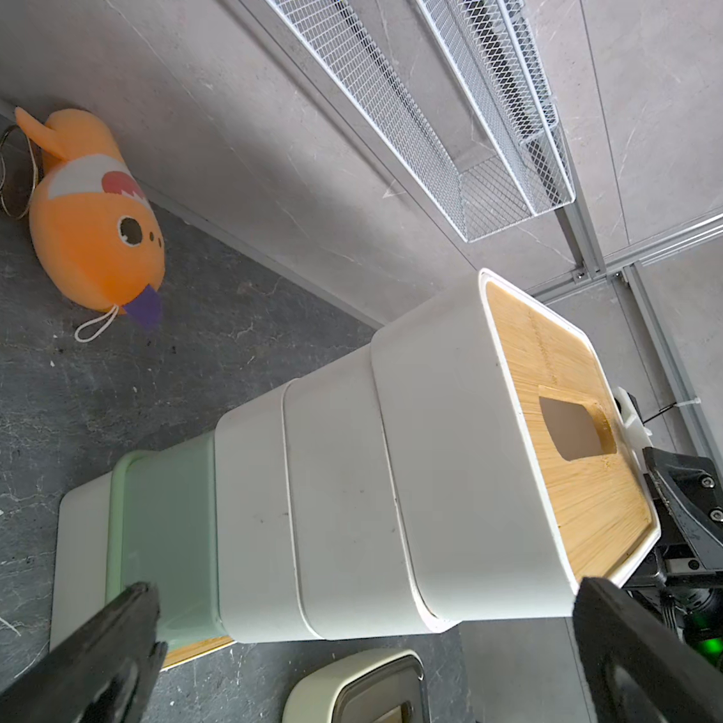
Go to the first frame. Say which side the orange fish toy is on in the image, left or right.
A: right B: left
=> B
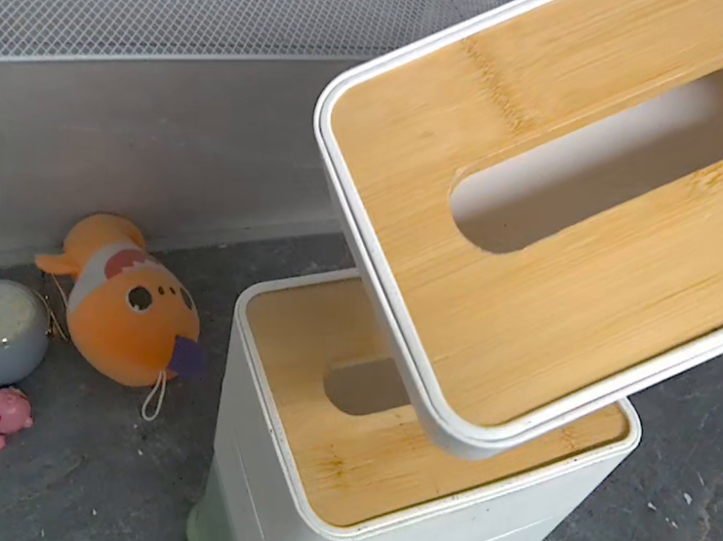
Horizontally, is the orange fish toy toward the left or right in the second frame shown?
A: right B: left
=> B
